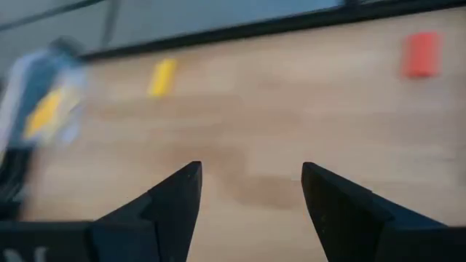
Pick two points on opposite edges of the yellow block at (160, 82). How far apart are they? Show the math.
True size ≈ 7.7 cm
Opposite edges: (157, 96), (167, 59)
Apparent size = √((167 − 157)² + (96 − 59)²) = 38 px
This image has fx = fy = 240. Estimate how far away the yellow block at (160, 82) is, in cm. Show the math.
Distance = focal length × true size ÷ apparent size = 240 × 7.7 ÷ 38 = 48.6 cm
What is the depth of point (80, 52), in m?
0.581
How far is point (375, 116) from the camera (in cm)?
32.4
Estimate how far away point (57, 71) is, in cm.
59.3
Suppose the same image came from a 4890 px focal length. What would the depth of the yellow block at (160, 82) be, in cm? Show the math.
Distance = focal length × true size ÷ apparent size = 4890 × 7.7 ÷ 38 = 990.9 cm
